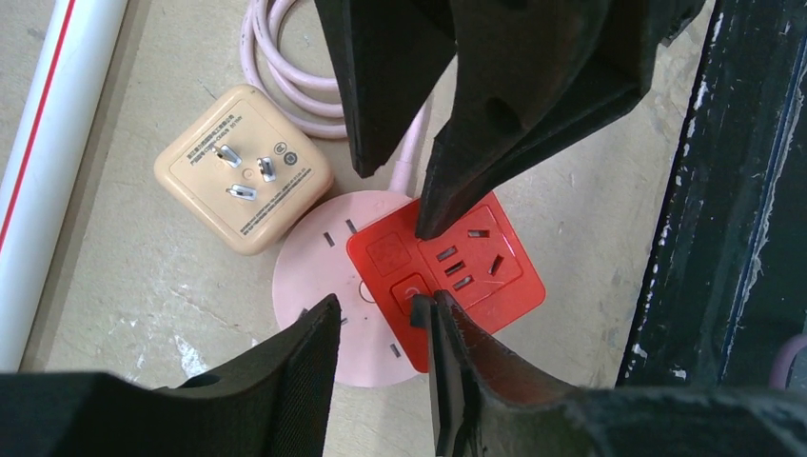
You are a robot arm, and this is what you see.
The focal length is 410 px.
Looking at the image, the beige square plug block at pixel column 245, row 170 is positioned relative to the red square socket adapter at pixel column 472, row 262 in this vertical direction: up.
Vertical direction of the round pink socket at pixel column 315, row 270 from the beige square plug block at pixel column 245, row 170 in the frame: down
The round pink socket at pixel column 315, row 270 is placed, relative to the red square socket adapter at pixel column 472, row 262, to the left in this shot.
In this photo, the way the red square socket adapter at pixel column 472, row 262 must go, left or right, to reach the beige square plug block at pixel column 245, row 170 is left.
